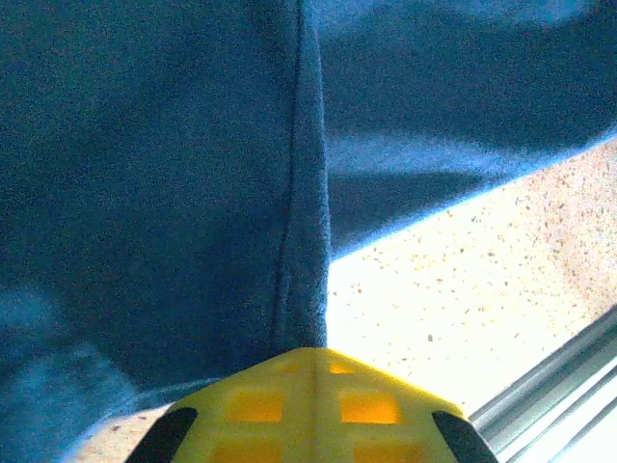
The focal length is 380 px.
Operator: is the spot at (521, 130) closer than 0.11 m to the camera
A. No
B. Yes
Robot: A.
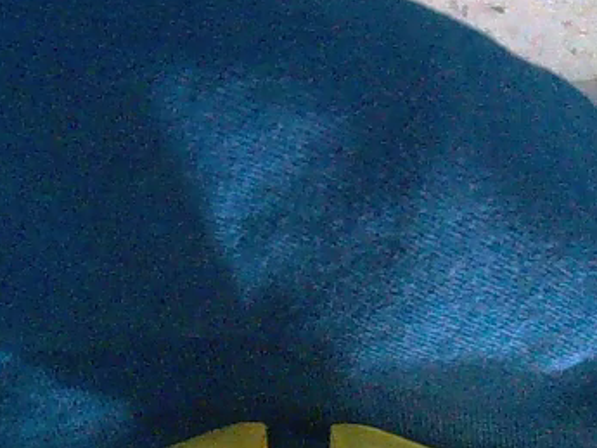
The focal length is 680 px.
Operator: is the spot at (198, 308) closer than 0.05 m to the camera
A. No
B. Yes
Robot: A.
